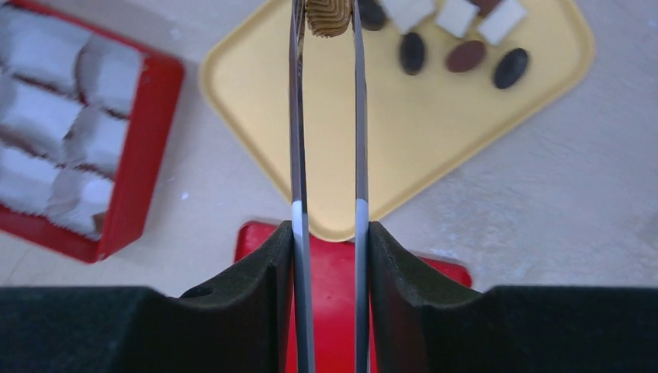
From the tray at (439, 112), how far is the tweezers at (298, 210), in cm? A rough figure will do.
About 23 centimetres.

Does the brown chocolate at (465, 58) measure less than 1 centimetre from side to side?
No.

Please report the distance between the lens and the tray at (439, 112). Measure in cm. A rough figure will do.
About 32 centimetres.

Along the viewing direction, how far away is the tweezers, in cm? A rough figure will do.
About 13 centimetres.

